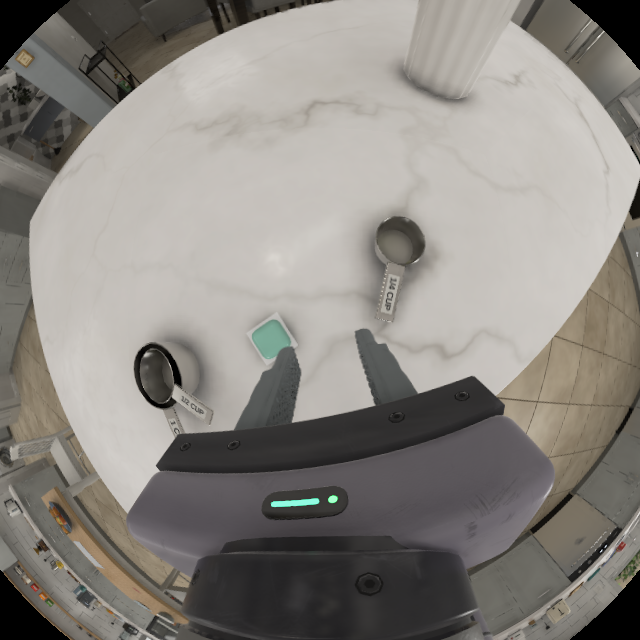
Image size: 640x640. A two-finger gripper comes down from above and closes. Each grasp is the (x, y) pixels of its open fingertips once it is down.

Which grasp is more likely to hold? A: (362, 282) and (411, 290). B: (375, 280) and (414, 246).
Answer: A

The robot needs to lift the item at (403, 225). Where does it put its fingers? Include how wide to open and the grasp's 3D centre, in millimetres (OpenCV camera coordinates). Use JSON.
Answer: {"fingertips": [[369, 259], [421, 267]], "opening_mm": 63, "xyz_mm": [86, -65, 263]}

